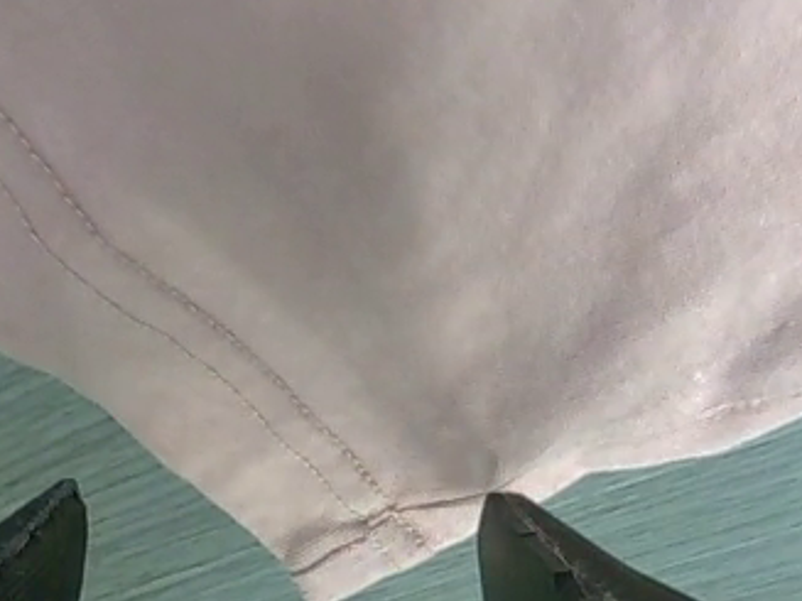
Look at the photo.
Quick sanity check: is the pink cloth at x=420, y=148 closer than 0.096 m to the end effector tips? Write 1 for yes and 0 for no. 1
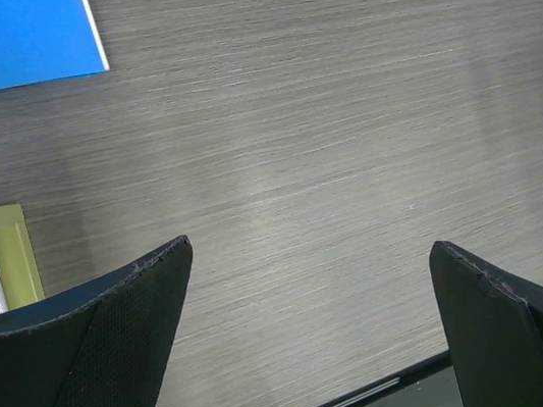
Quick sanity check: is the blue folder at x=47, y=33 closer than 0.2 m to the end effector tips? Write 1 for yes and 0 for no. 0
